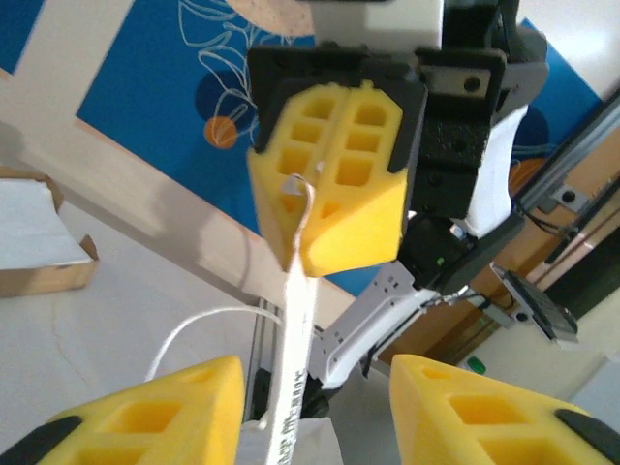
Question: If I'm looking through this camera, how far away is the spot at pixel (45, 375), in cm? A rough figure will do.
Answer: 44 centimeters

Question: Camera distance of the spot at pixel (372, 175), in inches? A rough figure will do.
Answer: 4 inches

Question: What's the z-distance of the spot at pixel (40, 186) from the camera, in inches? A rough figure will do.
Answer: 24 inches

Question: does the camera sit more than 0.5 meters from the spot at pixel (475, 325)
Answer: yes

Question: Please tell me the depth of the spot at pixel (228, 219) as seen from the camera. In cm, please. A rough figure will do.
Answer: 78 centimeters

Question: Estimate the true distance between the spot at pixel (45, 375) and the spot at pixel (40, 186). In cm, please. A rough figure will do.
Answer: 32 centimeters

